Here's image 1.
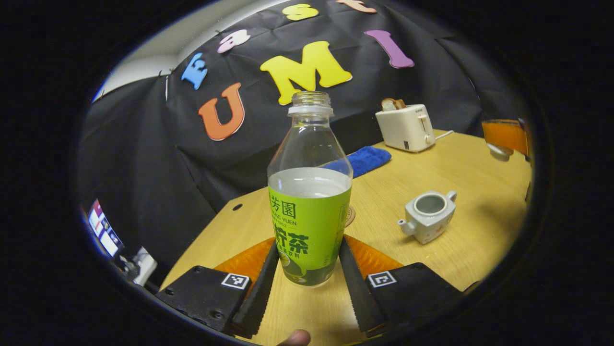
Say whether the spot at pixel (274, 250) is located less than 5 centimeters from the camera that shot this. no
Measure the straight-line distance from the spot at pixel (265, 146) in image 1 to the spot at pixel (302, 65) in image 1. around 44.8 centimeters
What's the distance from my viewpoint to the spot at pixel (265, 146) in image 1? around 64.6 centimeters
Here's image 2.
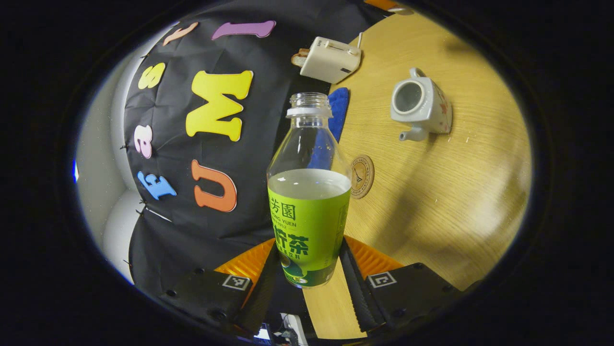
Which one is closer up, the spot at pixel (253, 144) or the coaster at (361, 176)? the coaster at (361, 176)
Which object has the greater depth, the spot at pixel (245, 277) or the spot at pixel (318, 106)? the spot at pixel (318, 106)
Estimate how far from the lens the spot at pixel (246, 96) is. around 48.8 centimeters
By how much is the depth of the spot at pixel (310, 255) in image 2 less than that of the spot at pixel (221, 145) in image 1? 57.6 centimeters
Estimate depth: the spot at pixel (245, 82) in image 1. around 55.8 centimeters
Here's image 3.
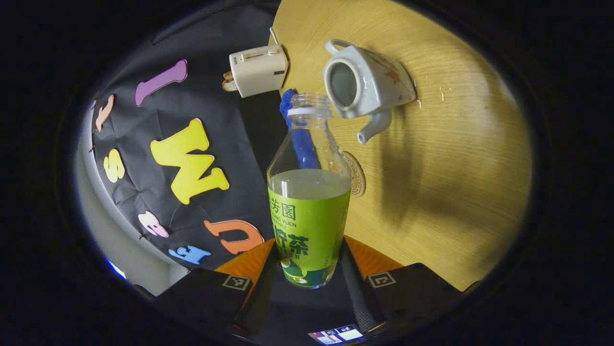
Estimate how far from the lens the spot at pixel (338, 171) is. around 9.1 centimeters
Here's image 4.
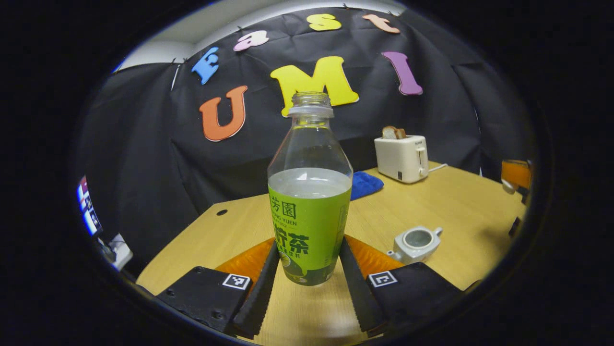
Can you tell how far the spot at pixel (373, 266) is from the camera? around 8.0 centimeters
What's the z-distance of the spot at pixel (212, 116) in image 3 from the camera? around 45.6 centimeters
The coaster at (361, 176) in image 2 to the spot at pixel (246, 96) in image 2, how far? around 53.5 centimeters
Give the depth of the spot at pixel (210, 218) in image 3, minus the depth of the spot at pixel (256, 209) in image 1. 11.1 centimeters
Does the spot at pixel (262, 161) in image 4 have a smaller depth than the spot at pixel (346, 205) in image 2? no
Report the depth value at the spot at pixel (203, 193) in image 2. around 67.4 centimeters
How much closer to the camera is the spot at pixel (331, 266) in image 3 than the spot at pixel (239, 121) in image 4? 50.1 centimeters
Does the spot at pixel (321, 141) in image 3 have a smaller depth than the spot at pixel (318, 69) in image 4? yes
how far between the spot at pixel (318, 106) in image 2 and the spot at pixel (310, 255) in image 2 around 11.6 centimeters
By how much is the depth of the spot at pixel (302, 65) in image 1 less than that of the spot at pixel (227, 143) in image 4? 14.4 centimeters
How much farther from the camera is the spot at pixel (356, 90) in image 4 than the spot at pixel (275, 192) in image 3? 44.5 centimeters
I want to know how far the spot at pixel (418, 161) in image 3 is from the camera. around 13.8 centimeters
